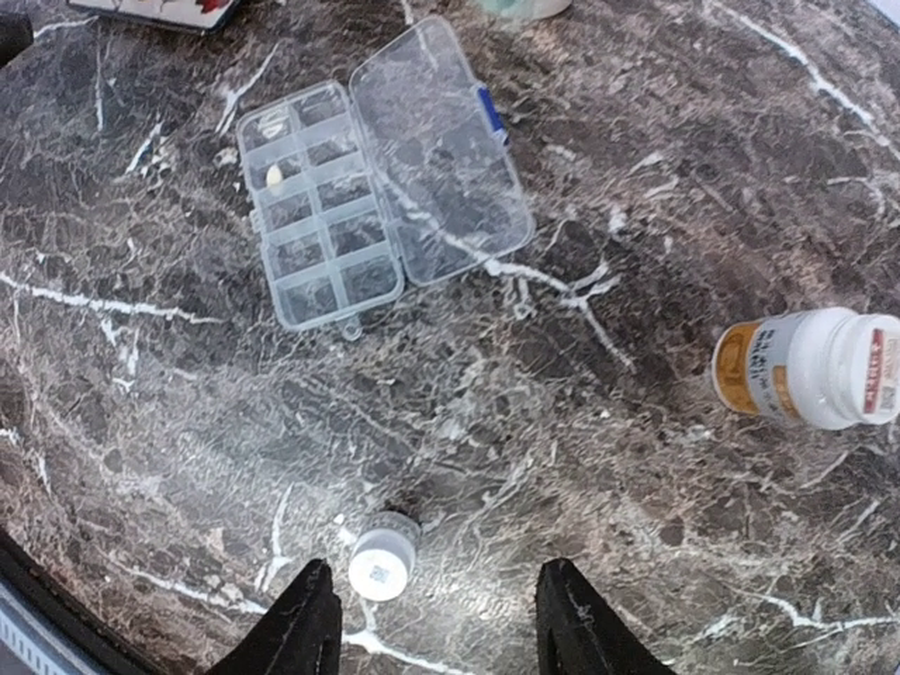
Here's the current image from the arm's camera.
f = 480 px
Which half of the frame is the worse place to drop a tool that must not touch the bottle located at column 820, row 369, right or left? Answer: right
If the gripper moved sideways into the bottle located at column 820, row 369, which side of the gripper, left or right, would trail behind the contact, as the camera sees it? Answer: left
